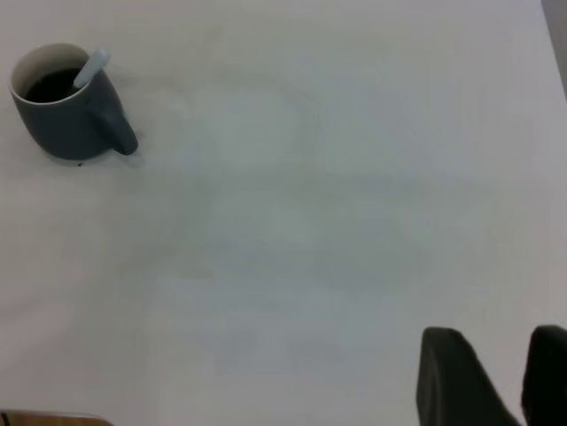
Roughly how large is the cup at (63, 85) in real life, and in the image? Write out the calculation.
Actual span ≈ 11.3 cm
Endpoints: (50, 44), (87, 158)
Apparent span = sqrt((87 - 50)^2 + (158 - 44)^2) = 120 px
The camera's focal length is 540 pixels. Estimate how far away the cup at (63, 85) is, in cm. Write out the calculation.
Distance from the camera = focal length * actual span / apparent span = 540 * 11.3 / 120 = 50.9 cm
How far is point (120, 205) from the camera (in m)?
0.541
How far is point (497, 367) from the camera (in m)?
0.472
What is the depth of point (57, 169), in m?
0.560
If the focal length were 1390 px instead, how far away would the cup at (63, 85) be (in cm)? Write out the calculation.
Distance from the camera = focal length * actual span / apparent span = 1390 * 11.3 / 120 = 130.9 cm
